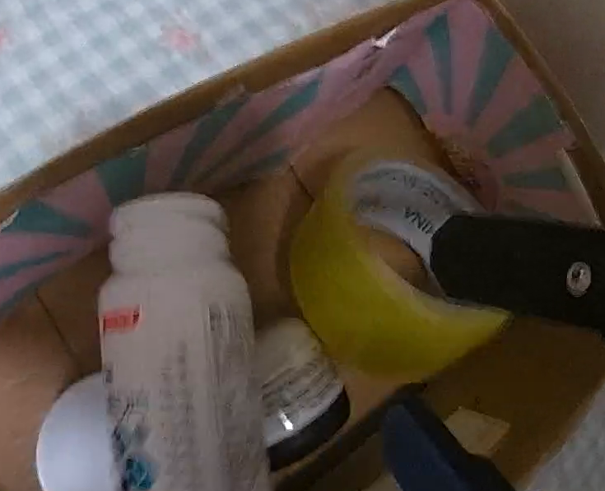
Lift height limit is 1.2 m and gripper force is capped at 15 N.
> How far is the spot at pixel (x=94, y=319) from me, looking through this camera (cm)? Tell me briefly.
20.1 cm or so.
> I'd like the distance from the camera to the cardboard box at (x=347, y=31). Use cm. Answer in a sentence.
It's 15.9 cm away.
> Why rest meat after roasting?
Resting lets the juices settle back through the meat, so fewer run out when it is cut.
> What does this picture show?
An open cardboard box holding a white bottle, a roll of yellow tape and a few other items, seen from above.
> whats closer to the camera the spot at pixel (x=155, y=485) or the spot at pixel (x=483, y=22)
Answer in a sentence.
It looks like the spot at pixel (x=155, y=485) is nearer.
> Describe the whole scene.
An open brown box with pink and teal striped paper around its inner walls sits on a light checked cloth. Inside are a white bottle, a roll of yellow tape and a small jar-like item with a dark end. Dark gripper parts reach in from the right and bottom edges.
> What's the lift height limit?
1.2 m
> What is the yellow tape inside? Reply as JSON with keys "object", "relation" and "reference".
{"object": "yellow tape roll", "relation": "in", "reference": "cardboard box"}
